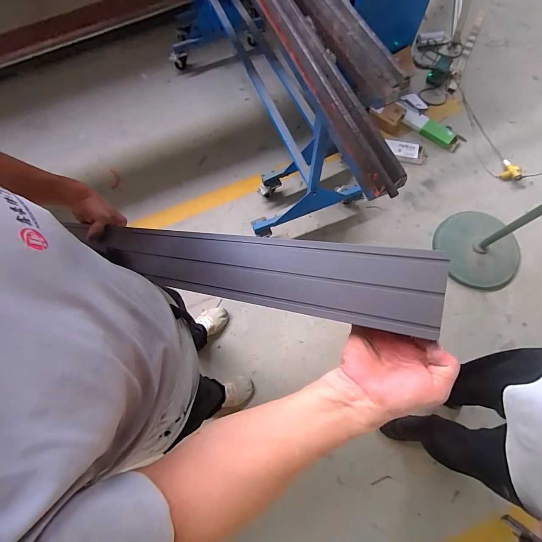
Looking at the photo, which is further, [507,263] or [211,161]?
[211,161]

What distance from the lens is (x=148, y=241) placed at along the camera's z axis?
0.539 metres

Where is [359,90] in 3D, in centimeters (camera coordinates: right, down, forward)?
(26.6, -54.3, 92.3)

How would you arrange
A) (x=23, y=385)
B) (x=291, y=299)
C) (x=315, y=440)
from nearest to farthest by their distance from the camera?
(x=23, y=385)
(x=315, y=440)
(x=291, y=299)

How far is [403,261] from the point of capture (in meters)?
0.335

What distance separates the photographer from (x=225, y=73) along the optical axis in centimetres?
209.9

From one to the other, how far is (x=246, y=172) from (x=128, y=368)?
1.636 meters

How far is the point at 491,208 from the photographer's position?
1.682 metres

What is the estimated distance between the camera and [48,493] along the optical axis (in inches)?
7.78

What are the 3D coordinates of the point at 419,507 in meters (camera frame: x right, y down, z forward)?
(0.624, 0.995, 1.291)

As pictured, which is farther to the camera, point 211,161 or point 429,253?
point 211,161

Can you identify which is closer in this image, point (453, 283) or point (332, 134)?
point (332, 134)

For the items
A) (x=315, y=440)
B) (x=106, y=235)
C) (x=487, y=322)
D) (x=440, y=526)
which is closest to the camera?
(x=315, y=440)

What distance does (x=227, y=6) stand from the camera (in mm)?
1974

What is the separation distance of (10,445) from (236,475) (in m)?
0.195

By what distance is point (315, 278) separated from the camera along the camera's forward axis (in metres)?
0.382

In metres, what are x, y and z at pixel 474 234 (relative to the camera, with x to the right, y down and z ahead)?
(1.030, -0.185, 1.550)

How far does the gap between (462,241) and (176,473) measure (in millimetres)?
1683

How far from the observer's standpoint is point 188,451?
0.340 m

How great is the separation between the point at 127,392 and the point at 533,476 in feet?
2.536

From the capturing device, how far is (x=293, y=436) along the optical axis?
1.049 ft

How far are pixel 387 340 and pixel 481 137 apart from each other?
196.1 cm

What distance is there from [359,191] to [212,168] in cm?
91.7
